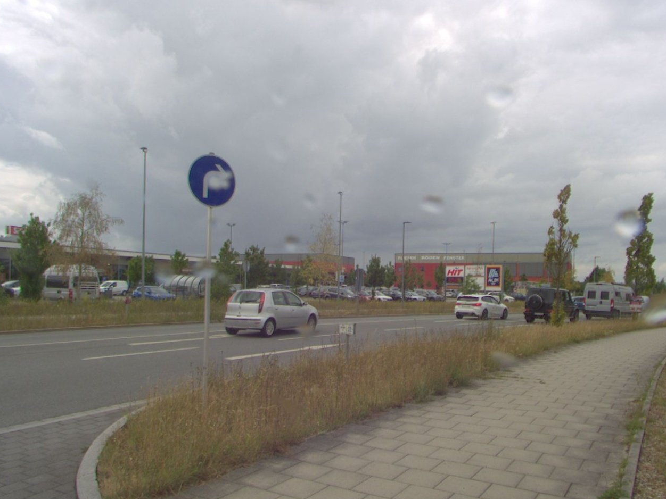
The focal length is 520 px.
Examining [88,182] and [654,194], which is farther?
[654,194]

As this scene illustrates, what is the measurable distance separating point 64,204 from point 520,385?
2374 centimetres

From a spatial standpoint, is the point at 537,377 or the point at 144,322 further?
the point at 144,322

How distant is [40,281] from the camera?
30.1 metres

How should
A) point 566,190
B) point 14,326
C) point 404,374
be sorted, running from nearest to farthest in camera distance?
1. point 404,374
2. point 14,326
3. point 566,190

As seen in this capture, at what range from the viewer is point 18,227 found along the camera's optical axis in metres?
29.6

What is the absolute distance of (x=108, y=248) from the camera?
26834 mm

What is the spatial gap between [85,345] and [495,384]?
9.80m

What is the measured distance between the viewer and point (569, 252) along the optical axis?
20.0 m

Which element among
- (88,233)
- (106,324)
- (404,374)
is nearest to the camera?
(404,374)

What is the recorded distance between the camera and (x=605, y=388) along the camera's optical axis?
813 cm

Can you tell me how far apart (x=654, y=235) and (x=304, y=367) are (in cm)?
2752

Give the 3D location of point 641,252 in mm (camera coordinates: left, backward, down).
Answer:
(-17663, -29539, 203)

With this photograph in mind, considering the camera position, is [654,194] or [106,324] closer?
[106,324]

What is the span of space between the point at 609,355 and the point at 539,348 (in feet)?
5.53

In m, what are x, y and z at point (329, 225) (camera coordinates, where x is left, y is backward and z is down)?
(0.26, -41.03, -1.80)

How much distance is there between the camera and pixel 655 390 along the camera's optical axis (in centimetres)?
767

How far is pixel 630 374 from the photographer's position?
9600 millimetres

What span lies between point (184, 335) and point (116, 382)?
25.8 ft

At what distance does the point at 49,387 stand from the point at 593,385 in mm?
8557

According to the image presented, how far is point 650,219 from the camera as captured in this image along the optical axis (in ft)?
95.9

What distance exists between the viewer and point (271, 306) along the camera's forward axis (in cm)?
1612

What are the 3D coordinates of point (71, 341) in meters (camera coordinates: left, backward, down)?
(6.91, -13.83, 2.35)
